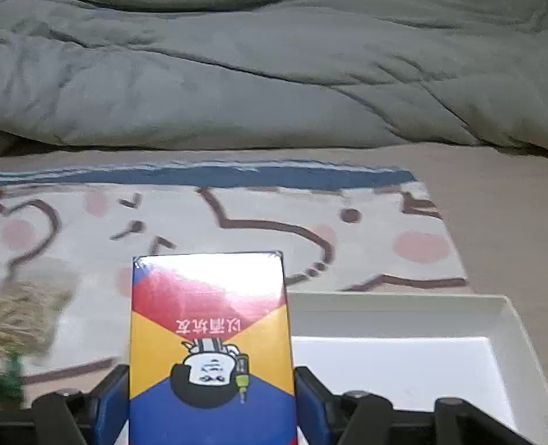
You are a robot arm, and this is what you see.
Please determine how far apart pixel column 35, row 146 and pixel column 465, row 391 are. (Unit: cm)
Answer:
around 76.9 cm
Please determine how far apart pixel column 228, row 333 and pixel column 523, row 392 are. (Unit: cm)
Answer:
around 28.4 cm
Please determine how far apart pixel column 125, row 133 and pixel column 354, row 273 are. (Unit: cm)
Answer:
around 42.7 cm
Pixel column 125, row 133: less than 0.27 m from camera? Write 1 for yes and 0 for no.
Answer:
0
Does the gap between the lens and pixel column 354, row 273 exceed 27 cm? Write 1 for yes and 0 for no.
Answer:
1
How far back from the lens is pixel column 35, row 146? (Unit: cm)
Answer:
around 70.3 cm
